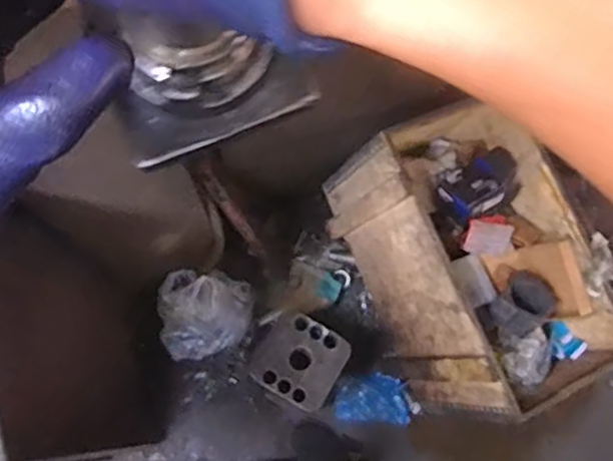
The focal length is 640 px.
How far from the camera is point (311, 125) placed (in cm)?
133.0

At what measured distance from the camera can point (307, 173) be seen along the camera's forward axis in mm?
1422

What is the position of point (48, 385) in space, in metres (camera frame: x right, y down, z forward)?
(-0.531, 0.318, 1.325)

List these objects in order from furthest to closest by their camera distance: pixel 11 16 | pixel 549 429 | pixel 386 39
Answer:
pixel 549 429 > pixel 11 16 > pixel 386 39

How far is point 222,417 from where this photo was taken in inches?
55.46

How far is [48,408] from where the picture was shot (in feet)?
4.361

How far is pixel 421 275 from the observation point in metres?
1.140

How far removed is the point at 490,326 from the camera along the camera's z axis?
1.176 metres

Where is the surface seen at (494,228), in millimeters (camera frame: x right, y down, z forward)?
(344, -3, 1179)

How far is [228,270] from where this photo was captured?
4.703ft

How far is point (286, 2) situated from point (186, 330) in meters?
1.253

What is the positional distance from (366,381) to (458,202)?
0.471m

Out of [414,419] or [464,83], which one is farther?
[414,419]

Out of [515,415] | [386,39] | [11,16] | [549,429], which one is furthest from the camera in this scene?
[549,429]

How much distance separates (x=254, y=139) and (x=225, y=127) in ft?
3.160

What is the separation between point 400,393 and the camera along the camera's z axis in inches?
55.18

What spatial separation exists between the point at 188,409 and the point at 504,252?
0.746m

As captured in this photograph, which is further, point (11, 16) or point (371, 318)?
point (371, 318)

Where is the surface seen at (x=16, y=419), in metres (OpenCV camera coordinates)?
(-0.586, 0.381, 1.301)

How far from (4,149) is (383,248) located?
1.023 metres

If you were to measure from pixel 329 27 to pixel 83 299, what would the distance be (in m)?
1.219

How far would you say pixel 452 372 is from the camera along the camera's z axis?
3.725ft
